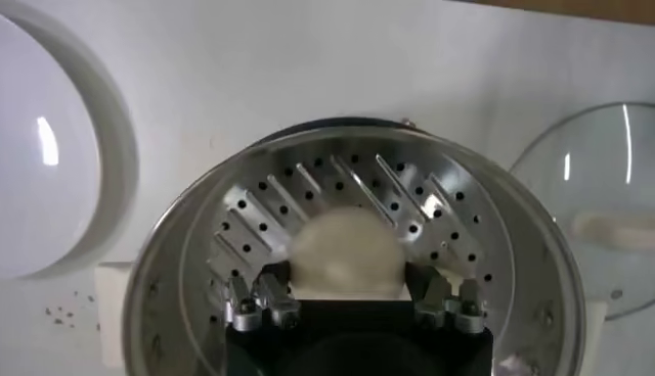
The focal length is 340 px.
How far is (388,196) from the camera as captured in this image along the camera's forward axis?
267 millimetres

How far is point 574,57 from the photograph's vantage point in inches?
15.09

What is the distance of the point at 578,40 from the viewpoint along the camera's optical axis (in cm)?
37.9

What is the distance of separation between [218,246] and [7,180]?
0.33 metres

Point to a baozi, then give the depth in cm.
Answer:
(343, 251), 22.3 cm

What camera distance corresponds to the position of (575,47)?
15.00 inches

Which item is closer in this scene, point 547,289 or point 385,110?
point 547,289

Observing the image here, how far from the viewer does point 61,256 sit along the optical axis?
415mm

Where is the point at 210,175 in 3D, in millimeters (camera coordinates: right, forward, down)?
(-68, 188, -8)

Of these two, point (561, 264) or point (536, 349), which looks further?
point (536, 349)

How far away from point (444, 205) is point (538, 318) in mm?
110

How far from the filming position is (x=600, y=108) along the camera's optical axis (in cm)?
39.3

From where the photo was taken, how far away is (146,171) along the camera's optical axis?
40.7cm

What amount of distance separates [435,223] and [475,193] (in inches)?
1.53

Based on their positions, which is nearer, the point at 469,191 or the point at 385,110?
the point at 469,191

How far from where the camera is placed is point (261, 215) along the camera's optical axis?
0.27 metres

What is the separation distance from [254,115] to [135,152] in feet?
0.50

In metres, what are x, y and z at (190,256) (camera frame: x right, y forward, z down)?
(-0.116, 0.275, 0.056)
